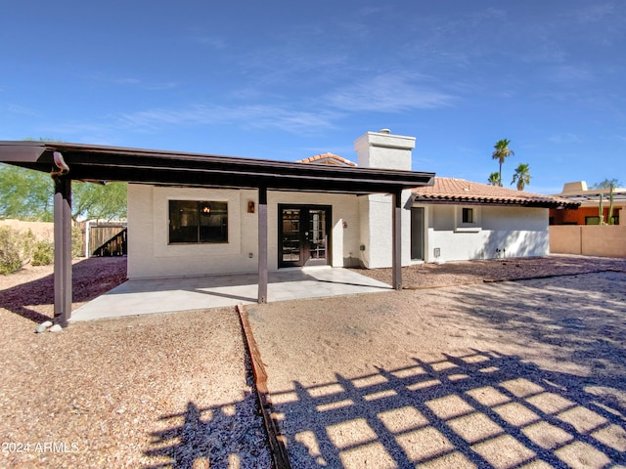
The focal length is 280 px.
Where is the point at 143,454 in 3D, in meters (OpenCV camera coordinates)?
(-1.31, 1.71, 2.20)

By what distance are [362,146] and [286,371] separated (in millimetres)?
9779

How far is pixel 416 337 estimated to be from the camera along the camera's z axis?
179 inches

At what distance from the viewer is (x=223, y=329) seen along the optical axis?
15.9 feet

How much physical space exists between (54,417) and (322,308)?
4365mm

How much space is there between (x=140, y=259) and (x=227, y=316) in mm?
5322

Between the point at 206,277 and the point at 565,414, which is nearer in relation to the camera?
the point at 565,414

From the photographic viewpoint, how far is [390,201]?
1132cm

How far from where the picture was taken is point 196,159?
17.4ft

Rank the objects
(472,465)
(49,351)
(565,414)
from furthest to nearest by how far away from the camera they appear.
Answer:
(49,351)
(565,414)
(472,465)

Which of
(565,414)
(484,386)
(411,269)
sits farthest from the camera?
(411,269)

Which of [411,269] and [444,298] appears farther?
[411,269]

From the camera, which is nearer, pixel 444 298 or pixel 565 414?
pixel 565 414

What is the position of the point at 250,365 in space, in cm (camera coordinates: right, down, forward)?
(-79, 168, 363)

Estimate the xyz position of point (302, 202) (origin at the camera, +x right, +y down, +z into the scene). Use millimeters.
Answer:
(-388, -1200, 10742)

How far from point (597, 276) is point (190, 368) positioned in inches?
509

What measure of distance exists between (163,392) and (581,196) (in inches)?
1241

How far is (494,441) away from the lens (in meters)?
2.32

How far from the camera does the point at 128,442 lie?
2338mm

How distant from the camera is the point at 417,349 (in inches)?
162

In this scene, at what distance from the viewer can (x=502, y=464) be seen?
2.08m

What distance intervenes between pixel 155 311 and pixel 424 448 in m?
5.40

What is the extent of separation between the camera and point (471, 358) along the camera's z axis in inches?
152
